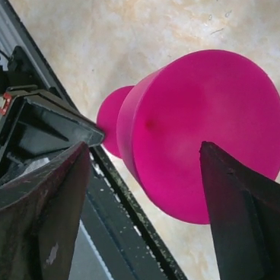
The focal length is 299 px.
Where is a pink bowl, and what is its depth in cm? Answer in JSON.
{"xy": [203, 138], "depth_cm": 15.1}
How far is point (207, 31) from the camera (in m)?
0.397
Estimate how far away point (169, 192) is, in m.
0.137
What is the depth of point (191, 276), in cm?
43.9
